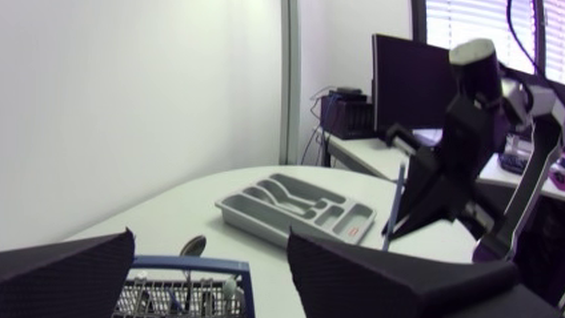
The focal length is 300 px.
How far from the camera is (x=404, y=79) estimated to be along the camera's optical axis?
4.501 ft

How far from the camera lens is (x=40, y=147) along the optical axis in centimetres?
53.7

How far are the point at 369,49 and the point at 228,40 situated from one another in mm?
1394

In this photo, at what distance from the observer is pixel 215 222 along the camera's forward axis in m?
0.775

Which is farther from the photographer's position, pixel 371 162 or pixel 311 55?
pixel 311 55

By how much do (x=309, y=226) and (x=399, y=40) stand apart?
1.070 m

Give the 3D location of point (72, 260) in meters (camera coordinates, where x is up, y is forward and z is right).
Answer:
(-0.024, 0.054, -0.047)

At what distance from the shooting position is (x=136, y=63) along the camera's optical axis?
2.481 feet

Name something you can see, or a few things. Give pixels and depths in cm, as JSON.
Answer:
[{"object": "grey moulded plastic drawer organizer", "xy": [297, 202], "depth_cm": 87.4}]

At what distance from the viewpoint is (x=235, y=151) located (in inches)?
50.57

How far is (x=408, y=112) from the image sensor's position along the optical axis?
142.8cm

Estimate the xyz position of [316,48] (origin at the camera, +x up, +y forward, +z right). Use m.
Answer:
(0.727, 1.917, 0.249)

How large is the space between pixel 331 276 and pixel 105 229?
786 millimetres

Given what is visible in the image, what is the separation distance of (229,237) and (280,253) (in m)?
0.136

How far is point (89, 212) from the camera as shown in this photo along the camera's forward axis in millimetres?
693

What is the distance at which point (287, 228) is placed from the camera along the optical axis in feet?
2.467

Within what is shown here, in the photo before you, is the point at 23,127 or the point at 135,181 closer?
the point at 23,127

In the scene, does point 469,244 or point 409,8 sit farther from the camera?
point 409,8
